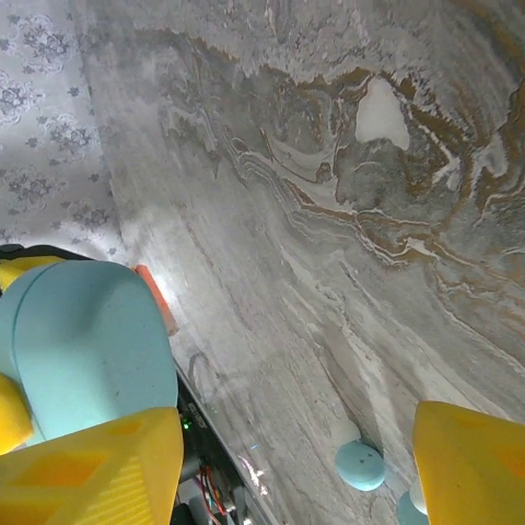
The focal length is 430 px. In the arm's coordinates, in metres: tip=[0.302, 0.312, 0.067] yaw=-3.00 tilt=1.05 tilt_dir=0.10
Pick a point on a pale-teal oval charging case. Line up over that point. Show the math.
Pale-teal oval charging case: at (77, 333)
Going straight down, the gripper lands at: (455, 353)
Error right in the picture ≈ -0.035 m
Error up in the picture ≈ 0.017 m
Picture right, in the arm's axes = (cos(yaw), sin(yaw)) = (cos(-3.00), sin(-3.00)) = (-0.990, -0.141)
Picture up, in the arm's axes = (-sin(yaw), cos(yaw)) = (0.141, -0.990)
Move = error right × picture right + error up × picture up = -0.035 × (-0.990, -0.141) + 0.017 × (0.141, -0.990) = (0.037, -0.012) m
New position = tip + move = (0.302, 0.312) + (0.037, -0.012) = (0.339, 0.300) m
Length of the move = √(0.037² + (-0.012)²) = 0.039 m
Lined up to begin with (within 0.02 m)? 0.039 ≥ 0.02, so no
